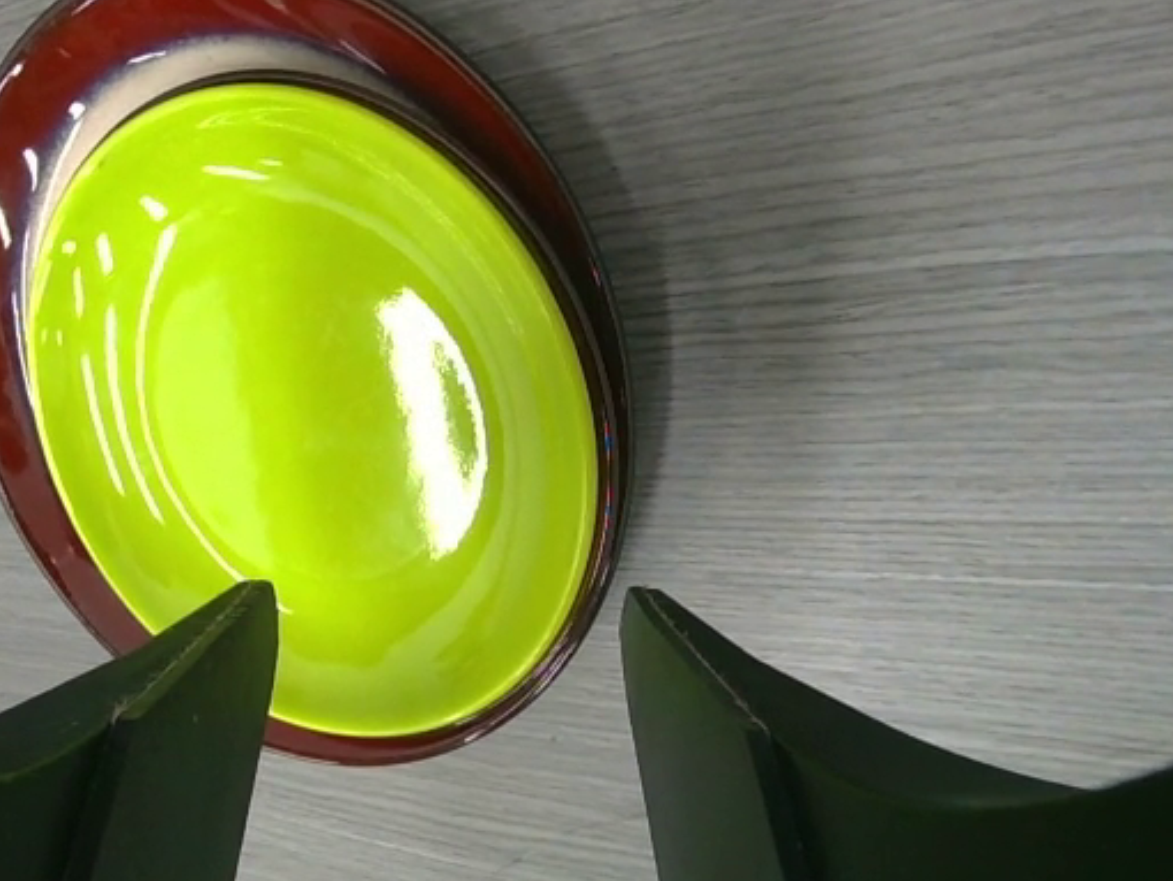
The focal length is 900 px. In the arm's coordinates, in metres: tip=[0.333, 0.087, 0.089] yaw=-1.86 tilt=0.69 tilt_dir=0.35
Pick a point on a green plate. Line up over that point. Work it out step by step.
Green plate: pixel (307, 380)
Spot straight below the gripper: (532, 527)
Error right in the image ≈ -0.058 m
Error up in the image ≈ 0.022 m
Image right, in the arm's axes = (cos(yaw), sin(yaw)) = (cos(-1.86), sin(-1.86)) = (-0.285, -0.958)
Image up, in the arm's axes = (-sin(yaw), cos(yaw)) = (0.958, -0.285)
Move = error right × image right + error up × image up = -0.058 × (-0.285, -0.958) + 0.022 × (0.958, -0.285) = (0.038, 0.049) m
New position = tip + move = (0.333, 0.087) + (0.038, 0.049) = (0.371, 0.136) m
Distance to move = √(0.038² + 0.049²) = 0.062 m
Lined up before the move (within 0.02 m)? 0.062 ≥ 0.02, so no
